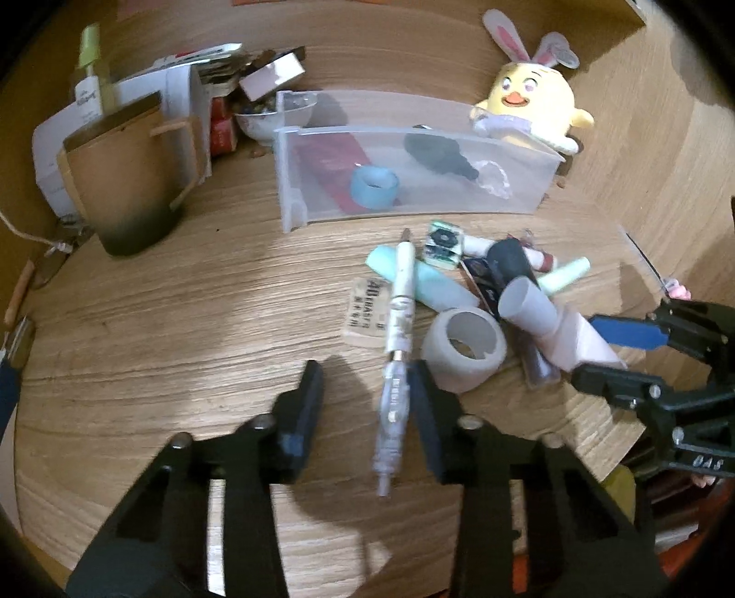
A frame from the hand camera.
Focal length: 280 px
Can you tell how much farther the camera is from pixel [513, 419] than from pixel [313, 418] (inches)?
Answer: Looks like 1.0 in.
What's the 3D distance pixel [590, 311] to pixel [486, 219] (inches)?
Answer: Close to 4.9 in.
What distance is there between pixel [522, 458] and pixel [313, 418] (inches)?
Answer: It's about 2.8 in.
Could you work out the distance between pixel [183, 328] and pixel [162, 372] (inches)?
Answer: Looks like 1.2 in.
How far is pixel [183, 328] from me, looking through this camera (inches)?
Answer: 5.4 in or so.
Which of the two, pixel [162, 372] or pixel [590, 311], is further from the camera?
Answer: Pixel [590, 311] is deeper.
